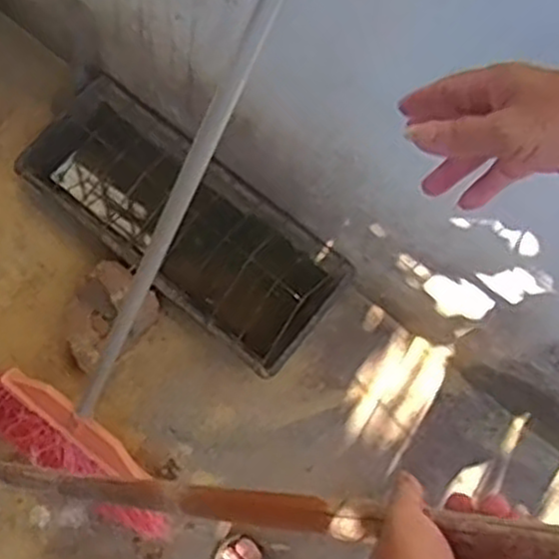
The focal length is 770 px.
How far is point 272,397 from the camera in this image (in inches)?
53.91

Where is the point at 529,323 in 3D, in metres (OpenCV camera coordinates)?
(0.334, 0.056, 1.120)

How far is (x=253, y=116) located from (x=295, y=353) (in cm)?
43.8

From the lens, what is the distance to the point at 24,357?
129.5 centimetres

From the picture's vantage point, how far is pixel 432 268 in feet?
3.84

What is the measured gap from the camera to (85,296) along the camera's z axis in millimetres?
1273

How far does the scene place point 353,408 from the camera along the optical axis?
4.482 feet

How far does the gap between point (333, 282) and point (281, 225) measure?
0.14 m

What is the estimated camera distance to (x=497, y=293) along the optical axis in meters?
1.11

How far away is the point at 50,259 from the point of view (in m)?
1.34

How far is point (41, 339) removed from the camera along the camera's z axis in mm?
1304

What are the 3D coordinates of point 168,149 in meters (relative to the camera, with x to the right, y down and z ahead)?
(-0.206, -0.242, 1.405)

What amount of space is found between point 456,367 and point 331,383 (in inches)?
8.38

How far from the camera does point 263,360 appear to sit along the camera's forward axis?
1.30 meters

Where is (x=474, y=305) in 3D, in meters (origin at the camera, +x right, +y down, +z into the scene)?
(0.277, 0.035, 1.179)

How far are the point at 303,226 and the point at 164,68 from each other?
1.187 feet
